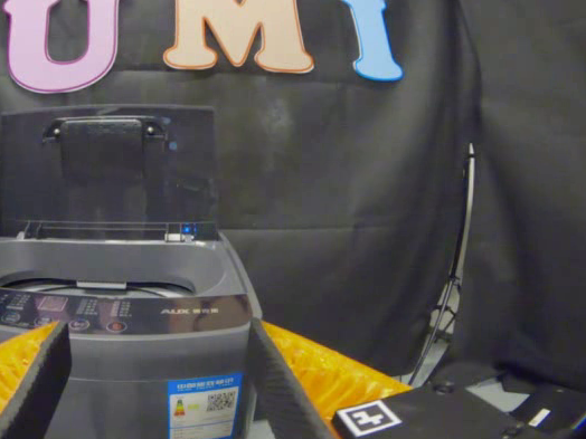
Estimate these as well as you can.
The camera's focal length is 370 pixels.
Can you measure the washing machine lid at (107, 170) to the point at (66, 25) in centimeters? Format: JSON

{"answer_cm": 43.4}

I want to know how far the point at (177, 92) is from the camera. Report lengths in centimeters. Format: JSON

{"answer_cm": 69.6}

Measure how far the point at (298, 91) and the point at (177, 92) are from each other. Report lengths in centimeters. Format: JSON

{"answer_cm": 27.6}

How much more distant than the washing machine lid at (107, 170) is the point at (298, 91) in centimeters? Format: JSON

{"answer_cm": 23.6}

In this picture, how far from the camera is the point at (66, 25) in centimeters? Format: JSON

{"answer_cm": 58.4}

